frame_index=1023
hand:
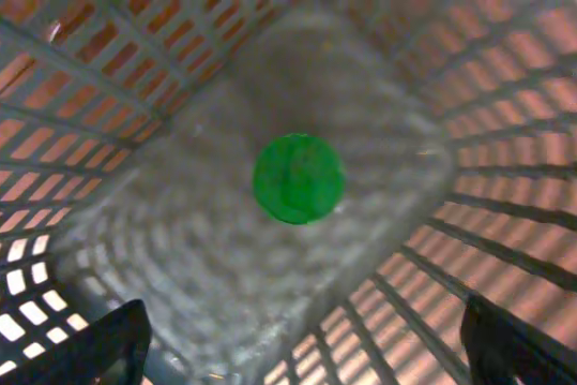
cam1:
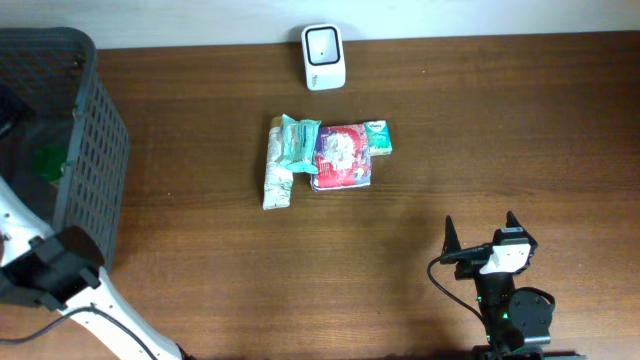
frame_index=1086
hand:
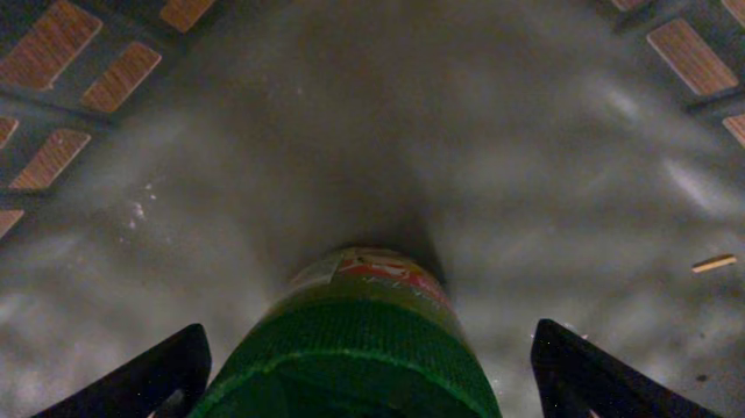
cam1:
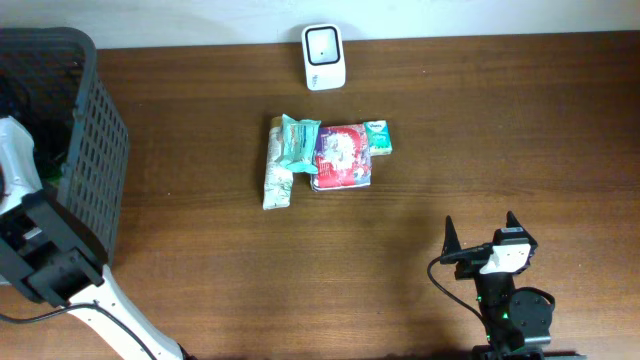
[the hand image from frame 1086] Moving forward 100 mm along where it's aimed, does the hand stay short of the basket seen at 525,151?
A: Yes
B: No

B

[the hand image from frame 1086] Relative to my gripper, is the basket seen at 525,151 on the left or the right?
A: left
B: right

B

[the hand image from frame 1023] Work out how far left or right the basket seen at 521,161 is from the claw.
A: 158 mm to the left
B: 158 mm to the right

B

